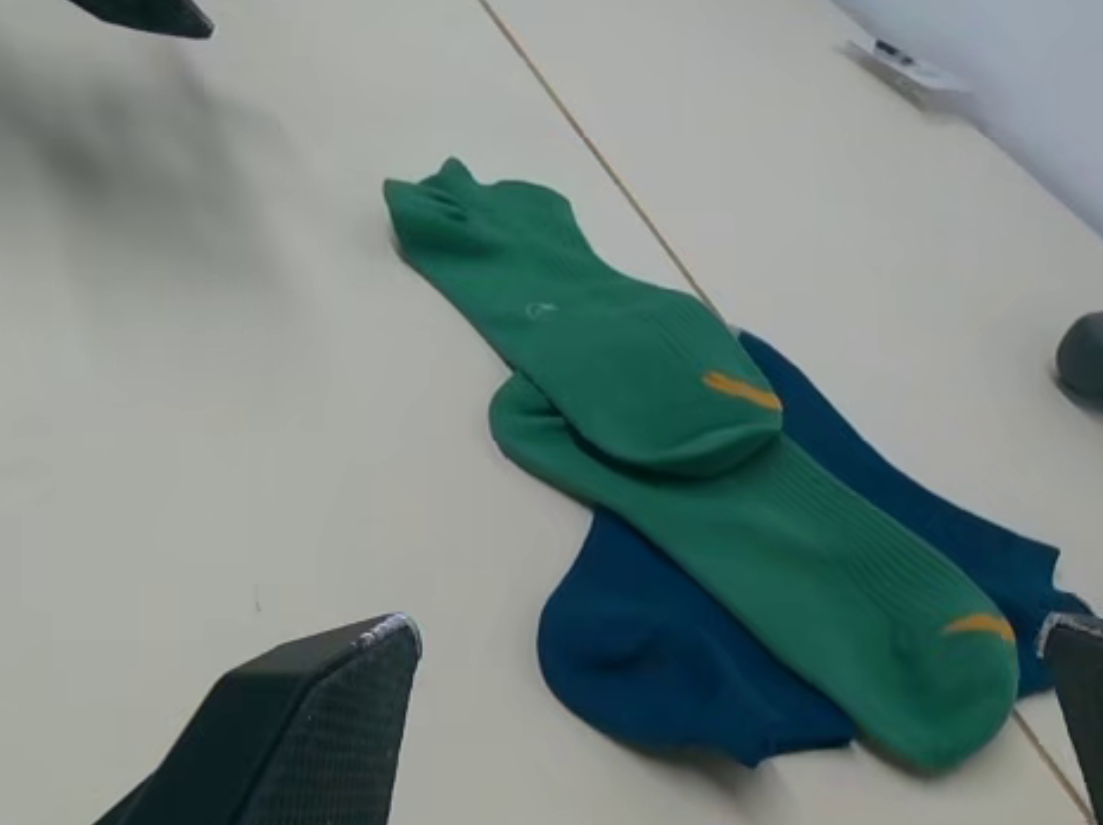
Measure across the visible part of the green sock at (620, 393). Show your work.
Real size ≈ 30.3 cm
Edge pixels: (392, 214), (1012, 700)
Size in pixels = √((1012 - 392)² + (700 - 214)²) = 788 px
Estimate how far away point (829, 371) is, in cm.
43.6
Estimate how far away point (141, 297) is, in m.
0.314
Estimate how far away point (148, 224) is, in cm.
34.1
